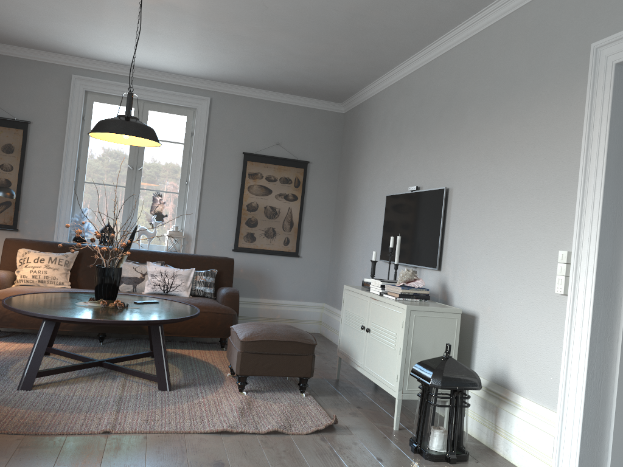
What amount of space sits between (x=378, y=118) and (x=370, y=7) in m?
1.75

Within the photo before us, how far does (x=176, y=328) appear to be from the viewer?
4676mm

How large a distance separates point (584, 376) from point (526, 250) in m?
0.77

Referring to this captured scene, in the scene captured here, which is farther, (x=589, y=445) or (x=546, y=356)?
(x=546, y=356)

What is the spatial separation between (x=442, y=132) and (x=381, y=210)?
1176mm

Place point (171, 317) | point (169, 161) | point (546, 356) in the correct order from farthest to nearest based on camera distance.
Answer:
point (169, 161) → point (171, 317) → point (546, 356)

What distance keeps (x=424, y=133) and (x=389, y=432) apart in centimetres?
238

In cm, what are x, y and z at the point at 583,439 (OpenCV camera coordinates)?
(127, 98, 252)

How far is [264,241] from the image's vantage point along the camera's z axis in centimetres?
622

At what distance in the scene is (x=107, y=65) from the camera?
18.8 feet

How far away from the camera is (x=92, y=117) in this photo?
5776mm

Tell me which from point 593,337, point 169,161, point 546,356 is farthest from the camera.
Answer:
point 169,161

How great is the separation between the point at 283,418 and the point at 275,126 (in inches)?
153

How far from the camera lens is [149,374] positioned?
359 cm

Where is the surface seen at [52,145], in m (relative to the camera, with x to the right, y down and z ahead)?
(-2.71, -0.89, 5.63)

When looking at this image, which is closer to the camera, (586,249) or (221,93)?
(586,249)

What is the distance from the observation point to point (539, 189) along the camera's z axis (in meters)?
2.99

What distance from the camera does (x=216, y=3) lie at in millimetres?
3947

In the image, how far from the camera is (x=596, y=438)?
2546 mm

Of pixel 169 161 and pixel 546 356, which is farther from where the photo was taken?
pixel 169 161

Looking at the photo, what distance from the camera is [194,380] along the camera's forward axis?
151 inches

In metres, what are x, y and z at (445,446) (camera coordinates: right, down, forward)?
(0.70, 1.14, 2.85)

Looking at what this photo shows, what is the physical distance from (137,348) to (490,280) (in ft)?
9.78
